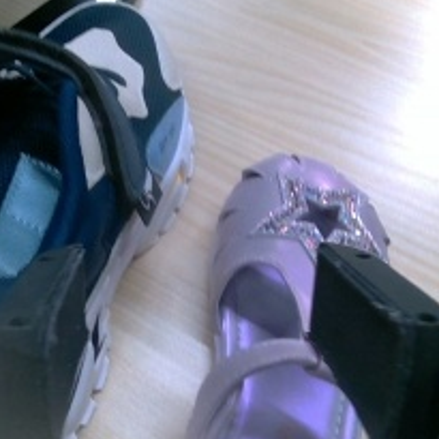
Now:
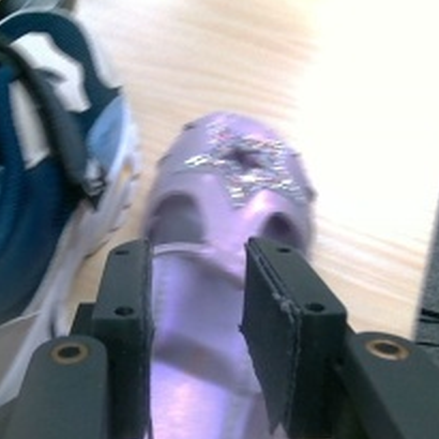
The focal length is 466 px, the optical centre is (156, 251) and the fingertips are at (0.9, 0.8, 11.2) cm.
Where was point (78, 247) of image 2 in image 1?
[126, 251]
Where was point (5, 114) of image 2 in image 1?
[69, 125]
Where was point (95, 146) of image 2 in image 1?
[152, 155]
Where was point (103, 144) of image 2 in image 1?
[160, 152]
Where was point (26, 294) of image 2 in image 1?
[76, 306]
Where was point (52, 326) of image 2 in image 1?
[96, 329]
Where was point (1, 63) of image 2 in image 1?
[68, 76]
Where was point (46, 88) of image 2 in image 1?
[110, 104]
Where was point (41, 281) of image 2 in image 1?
[91, 292]
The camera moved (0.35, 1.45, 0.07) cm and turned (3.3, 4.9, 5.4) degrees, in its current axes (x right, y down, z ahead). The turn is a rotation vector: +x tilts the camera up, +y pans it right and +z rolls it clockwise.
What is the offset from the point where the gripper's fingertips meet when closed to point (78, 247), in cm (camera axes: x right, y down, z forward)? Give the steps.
Match in image 1: (126, 251)
Lens distortion: small
With the camera's turn undone = (126, 251) rotated by (-3.3, -4.9, -5.4) degrees = (87, 283)
Parallax in y = 283 - 247 = 36 px
Pixels from centre = 283 - 251 = 32 px
Depth = (focal length * move down - pixels from centre * move ahead) / parallax = (466 * 1.45 - 32 * 0.07) / 36 = (675.7 - 2.24) / 36 = 673.46 / 36 = 18.7 cm
Right of the camera = (x - centre x) * depth / focal length = (78 - 156) * 18.7 / 466 = -3.1 cm
Down from the camera = (y - centre y) * depth / focal length = (247 - 251) * 18.7 / 466 = -0.2 cm
From the fingertips = (right, down, depth) - fingertips = (-3.1, -0.2, 18.7) - (0.9, 0.8, 11.2) = (-4.0, -1.0, 7.5) cm
Between the fingers? no
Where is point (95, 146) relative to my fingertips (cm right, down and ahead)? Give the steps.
Match in image 1: (152, 155)
Lens distortion: small
With the camera's turn undone = (152, 155) rotated by (-3.3, -4.9, -5.4) degrees = (105, 185)
Parallax in y = 185 - 146 = 39 px
Pixels from centre = 185 - 251 = -66 px
Depth = (focal length * move down - pixels from centre * move ahead) / parallax = (466 * 1.45 - (-66) * 0.07) / 39 = (675.7 - (-4.62)) / 39 = 680.32 / 39 = 17.4 cm
Right of the camera = (x - centre x) * depth / focal length = (95 - 156) * 17.4 / 466 = -2.3 cm
Down from the camera = (y - centre y) * depth / focal length = (146 - 251) * 17.4 / 466 = -3.9 cm
From the fingertips = (right, down, depth) - fingertips = (-2.3, -3.9, 17.4) - (0.9, 0.8, 11.2) = (-3.2, -4.7, 6.2) cm
Between the fingers? no
